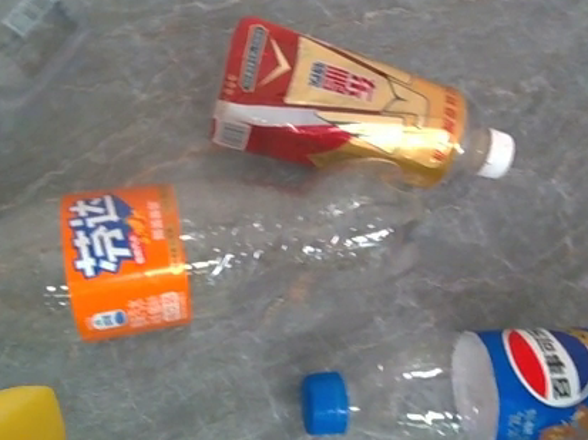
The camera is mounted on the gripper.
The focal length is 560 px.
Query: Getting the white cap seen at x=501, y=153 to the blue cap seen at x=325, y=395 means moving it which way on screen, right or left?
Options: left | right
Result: left
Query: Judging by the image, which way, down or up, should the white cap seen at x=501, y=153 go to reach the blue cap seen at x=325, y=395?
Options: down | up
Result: down
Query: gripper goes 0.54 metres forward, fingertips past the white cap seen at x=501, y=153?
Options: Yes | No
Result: Yes
